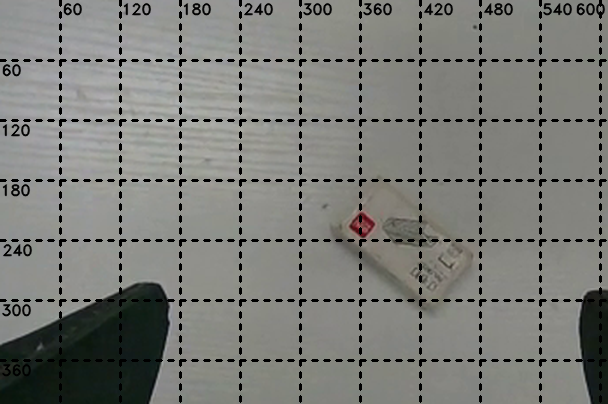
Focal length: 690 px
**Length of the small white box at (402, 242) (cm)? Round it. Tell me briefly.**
It's about 5 cm long.

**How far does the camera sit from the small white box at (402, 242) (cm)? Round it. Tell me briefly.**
Roughly 29 cm from the viewpoint.

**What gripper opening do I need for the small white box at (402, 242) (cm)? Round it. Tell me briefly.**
Probably around 3 cm.

